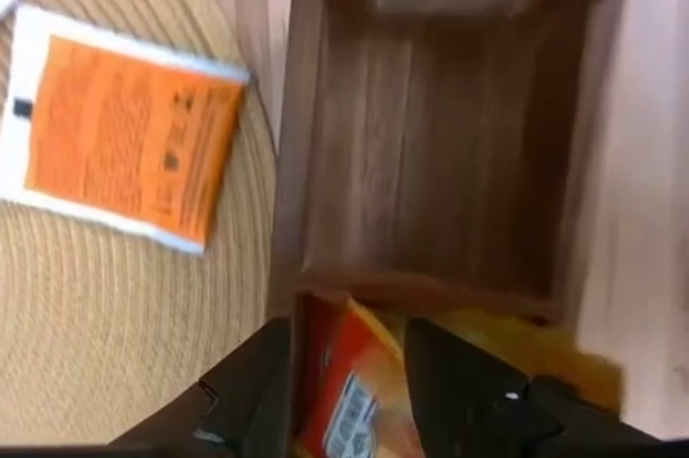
Operator: Suppose I mirror this picture across its horizontal axis. Would the orange-edged tea packet located at (x=121, y=107) then appear on the left or right?
Robot: left
Operator: Were the wrist camera rolled upside down about its lens axis, would the orange-red packet located at (x=335, y=451) show up to the left or right of the orange-edged tea packet located at (x=121, y=107)?
Robot: left
